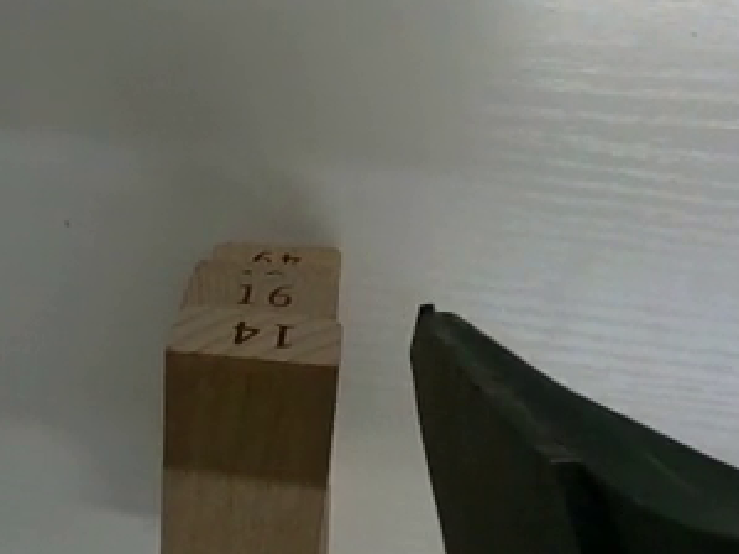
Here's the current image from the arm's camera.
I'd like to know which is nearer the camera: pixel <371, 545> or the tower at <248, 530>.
tower at <248, 530>
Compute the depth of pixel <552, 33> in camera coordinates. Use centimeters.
17
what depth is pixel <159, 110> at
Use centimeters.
18
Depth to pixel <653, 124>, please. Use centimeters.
18
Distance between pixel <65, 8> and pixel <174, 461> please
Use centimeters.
9
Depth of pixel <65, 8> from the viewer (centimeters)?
17
